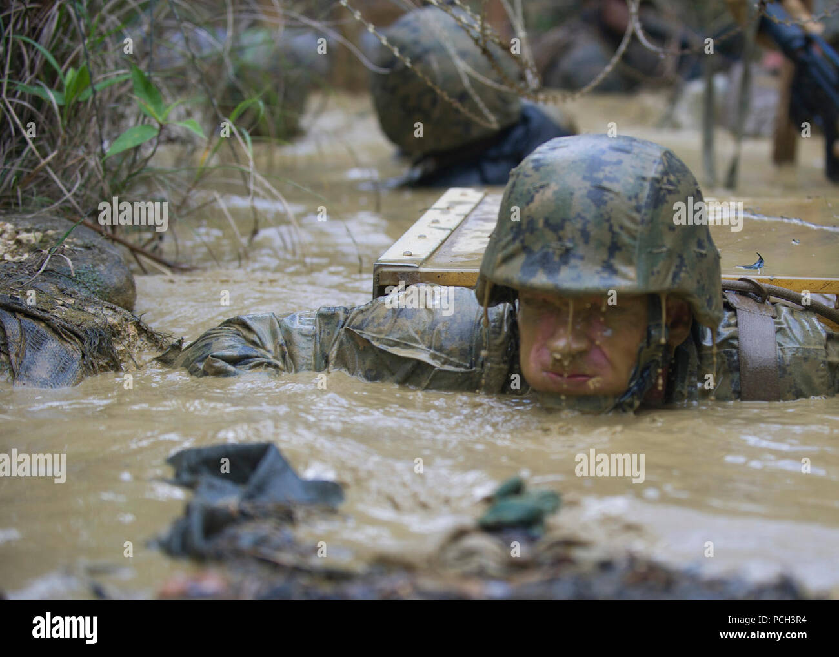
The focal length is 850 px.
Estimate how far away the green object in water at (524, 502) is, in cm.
175.7
